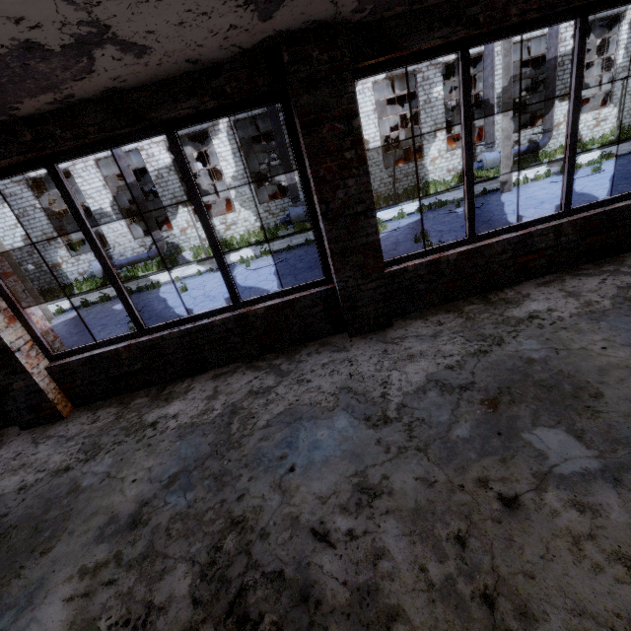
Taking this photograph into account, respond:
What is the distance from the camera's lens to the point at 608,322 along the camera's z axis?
3.20 metres

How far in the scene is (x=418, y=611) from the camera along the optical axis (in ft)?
5.32

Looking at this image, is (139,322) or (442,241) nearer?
(139,322)

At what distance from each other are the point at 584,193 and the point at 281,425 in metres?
14.2

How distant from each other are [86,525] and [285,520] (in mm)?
1740

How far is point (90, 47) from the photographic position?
2.14 meters

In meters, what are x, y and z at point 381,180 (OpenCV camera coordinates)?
(4.59, -9.42, 22.09)

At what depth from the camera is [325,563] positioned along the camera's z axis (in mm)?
1921

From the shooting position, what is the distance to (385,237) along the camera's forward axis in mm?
12945

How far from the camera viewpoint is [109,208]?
68.3ft

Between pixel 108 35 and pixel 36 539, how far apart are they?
12.6 ft

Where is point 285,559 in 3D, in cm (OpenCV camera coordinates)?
(-19, 154, 200)

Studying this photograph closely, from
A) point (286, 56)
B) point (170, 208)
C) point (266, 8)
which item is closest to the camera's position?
point (266, 8)

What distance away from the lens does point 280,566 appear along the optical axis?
1969 mm

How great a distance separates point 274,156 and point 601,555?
64.7 m

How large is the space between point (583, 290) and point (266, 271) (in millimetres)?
10483

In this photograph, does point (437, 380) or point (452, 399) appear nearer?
point (452, 399)

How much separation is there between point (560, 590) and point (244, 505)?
6.40ft

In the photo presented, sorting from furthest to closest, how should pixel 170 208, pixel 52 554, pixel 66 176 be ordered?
pixel 66 176
pixel 170 208
pixel 52 554

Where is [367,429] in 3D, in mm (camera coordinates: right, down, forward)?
(453, 996, 2760)

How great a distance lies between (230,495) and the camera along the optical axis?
8.24 feet

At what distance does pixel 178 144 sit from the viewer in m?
3.35

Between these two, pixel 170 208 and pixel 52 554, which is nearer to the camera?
pixel 52 554
